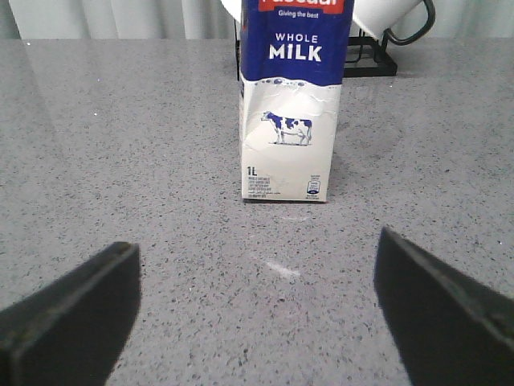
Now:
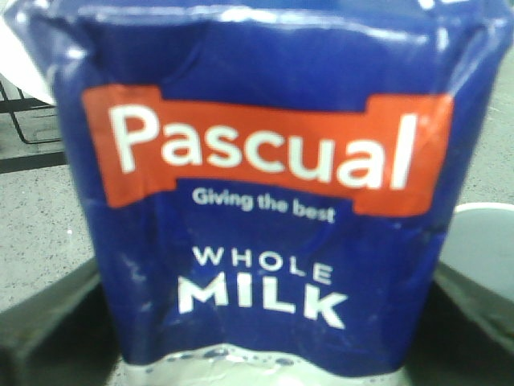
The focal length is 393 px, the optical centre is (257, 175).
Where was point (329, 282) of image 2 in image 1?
moved
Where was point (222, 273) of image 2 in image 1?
moved
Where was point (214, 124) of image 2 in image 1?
out of view
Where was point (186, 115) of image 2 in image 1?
out of view
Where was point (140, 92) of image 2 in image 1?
out of view
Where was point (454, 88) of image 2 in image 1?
out of view
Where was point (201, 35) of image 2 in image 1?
out of view
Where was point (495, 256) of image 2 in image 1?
out of view
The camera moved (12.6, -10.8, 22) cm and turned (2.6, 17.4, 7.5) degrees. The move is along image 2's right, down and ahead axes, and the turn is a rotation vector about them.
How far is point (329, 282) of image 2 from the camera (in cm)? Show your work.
Match in image 1: it moved, so can't triangulate
Depth by eye ≈ 7.2 cm
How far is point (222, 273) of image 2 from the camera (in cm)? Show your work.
Match in image 1: it moved, so can't triangulate
Depth by eye ≈ 7.2 cm
